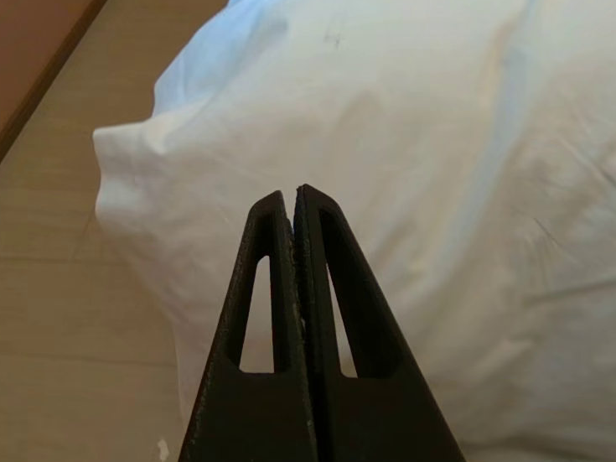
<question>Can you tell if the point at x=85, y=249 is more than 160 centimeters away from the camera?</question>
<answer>no</answer>
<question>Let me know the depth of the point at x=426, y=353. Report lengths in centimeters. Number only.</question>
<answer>43.5</answer>
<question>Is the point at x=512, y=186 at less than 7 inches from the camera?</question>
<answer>no</answer>
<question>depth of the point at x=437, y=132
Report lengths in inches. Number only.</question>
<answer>15.0</answer>
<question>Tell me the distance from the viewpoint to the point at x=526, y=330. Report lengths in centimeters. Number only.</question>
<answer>43.8</answer>
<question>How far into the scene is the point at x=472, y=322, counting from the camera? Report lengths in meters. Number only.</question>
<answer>0.427</answer>
